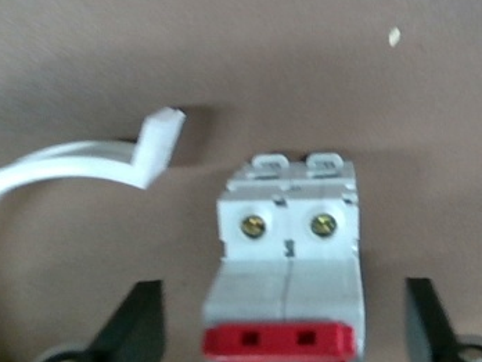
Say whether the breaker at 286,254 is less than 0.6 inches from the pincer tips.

no

